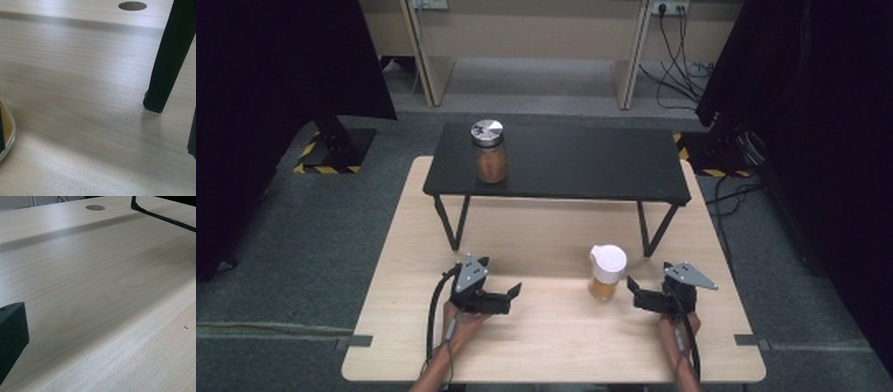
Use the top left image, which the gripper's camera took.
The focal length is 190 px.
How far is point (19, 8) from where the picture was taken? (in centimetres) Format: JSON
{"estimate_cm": 44.2}
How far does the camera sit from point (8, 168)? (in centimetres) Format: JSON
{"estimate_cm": 16.5}
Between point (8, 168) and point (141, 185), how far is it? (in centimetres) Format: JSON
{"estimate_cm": 11.4}
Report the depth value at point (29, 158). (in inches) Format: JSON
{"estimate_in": 6.8}
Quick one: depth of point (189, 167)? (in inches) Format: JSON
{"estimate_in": 6.8}
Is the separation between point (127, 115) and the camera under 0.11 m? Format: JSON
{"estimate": false}
